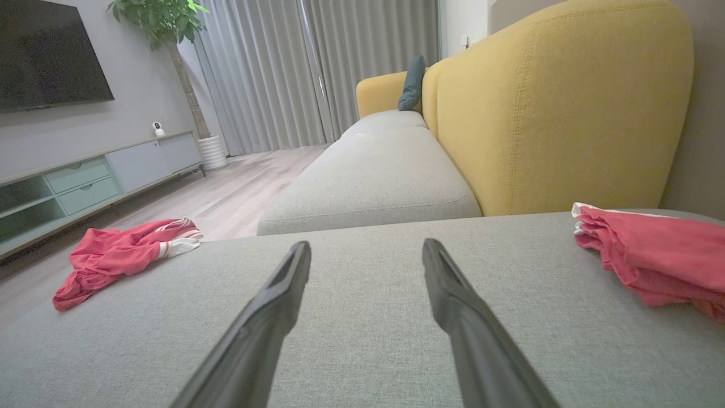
Along the camera's viewing axis, the TV cabinet at (85, 181) is 189 cm out.
From the viewpoint of this photo, the spot at pixel (212, 131) is 367 cm away.
Looking through the camera, the spot at pixel (388, 62) is about 339 cm away.
Seen from the camera, of the spot at pixel (613, 59) and the spot at pixel (414, 195) the further one is the spot at pixel (414, 195).
Subtracting the depth of the spot at pixel (82, 202) from that of the spot at pixel (394, 101) gives 79 cm.
The distance from the camera to the spot at pixel (357, 18) is 322 cm.
The TV cabinet at (85, 181) lies at a distance from the spot at pixel (613, 59) of about 276 cm.
